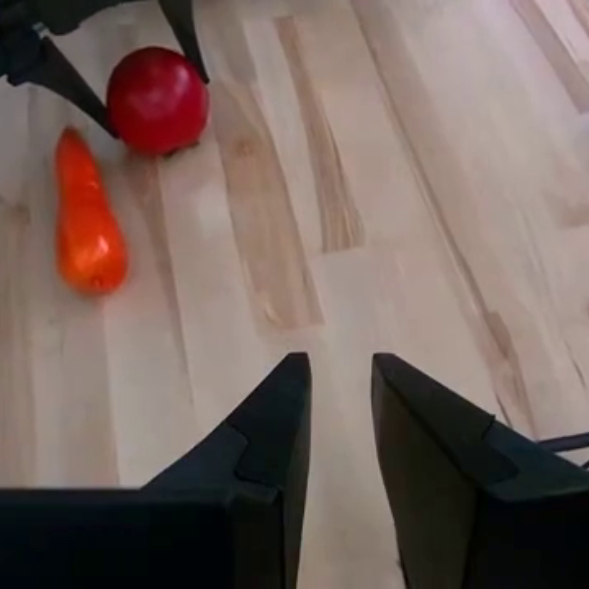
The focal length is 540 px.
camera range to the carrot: 32.1 cm.
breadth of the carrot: 3.4 cm.
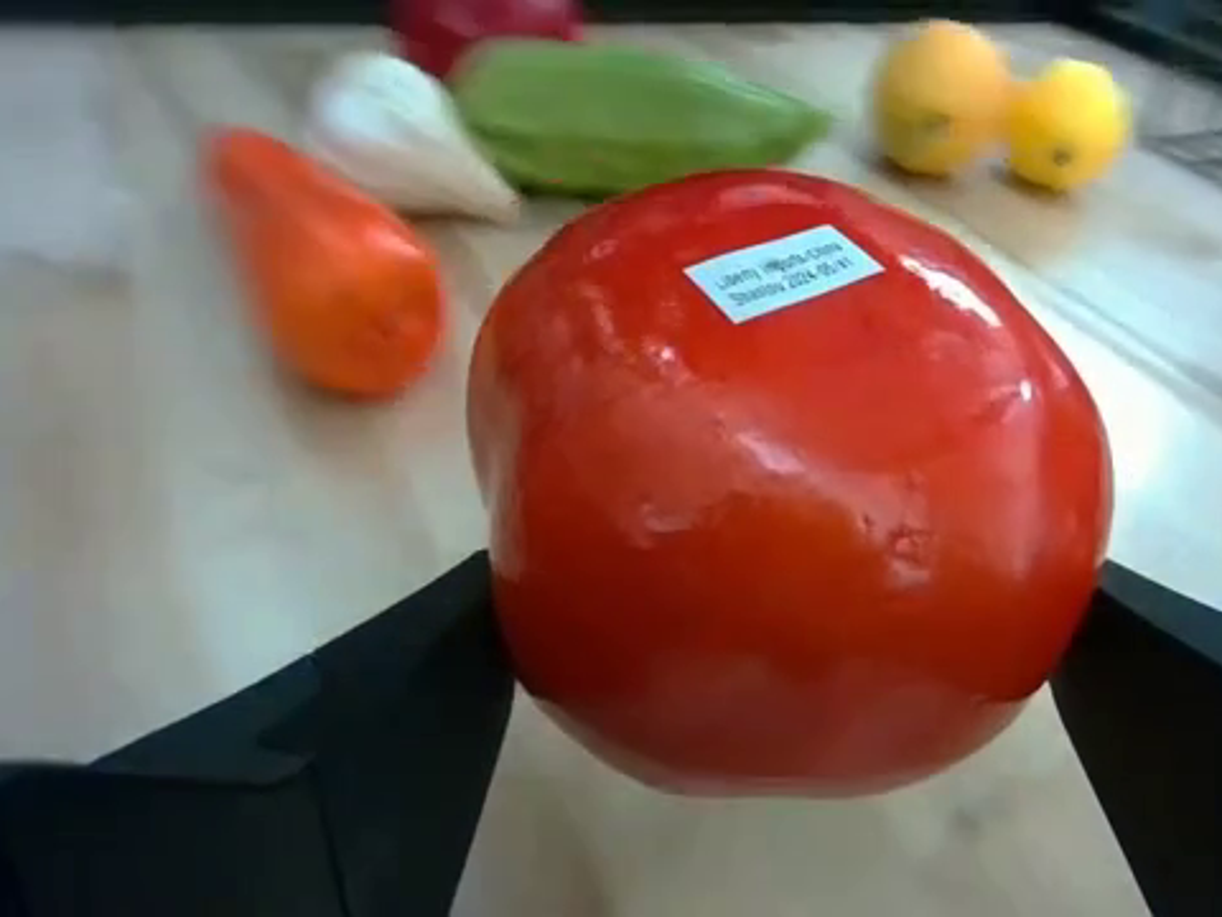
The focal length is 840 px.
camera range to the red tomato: 7.6 cm.
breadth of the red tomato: 6.7 cm.
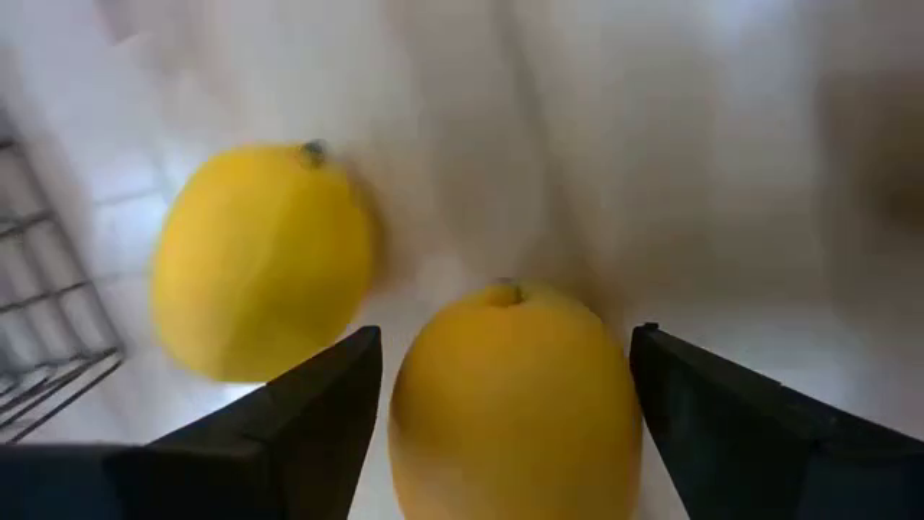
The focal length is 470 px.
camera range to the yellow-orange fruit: 8.2 cm.
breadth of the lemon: 4.8 cm.
